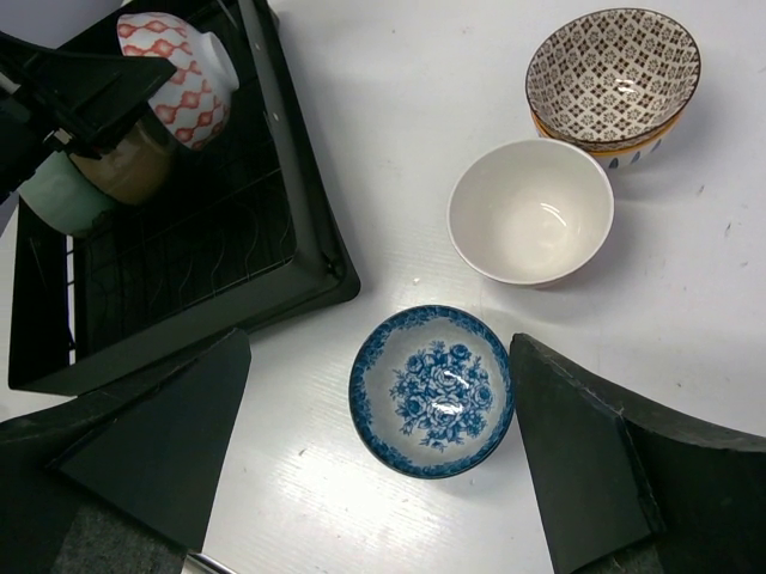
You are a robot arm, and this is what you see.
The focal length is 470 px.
Query: Could you estimate how far the blue floral bowl at x=429, y=389 is from the camera? I need it in inches. Digits only.
Result: 14.5
Query: How far does the hand need to go straight ahead to be even with the white bowl at x=530, y=212? I need it in inches. Digits only.
Result: 8.4
Query: How far is the dish rack at x=237, y=244 beyond where the jaws currently end, along the gripper axis? I need it in inches. Digits only.
Result: 9.6
Query: Sideways, where's the white bowl at x=530, y=212 compared to the fingertips? I need it in inches.
Result: 4.6 to the right
